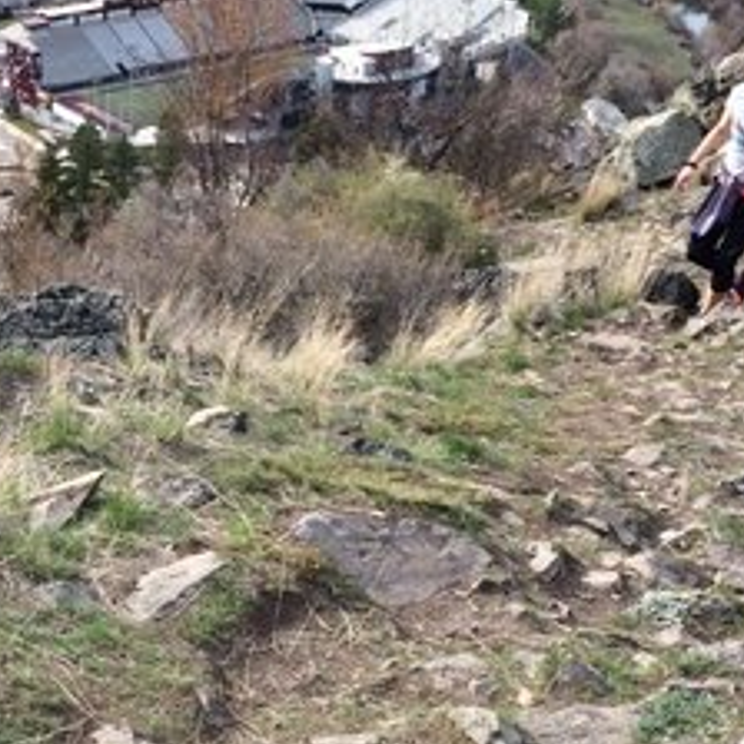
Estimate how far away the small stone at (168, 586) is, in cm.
370.7
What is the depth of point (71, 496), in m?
4.004
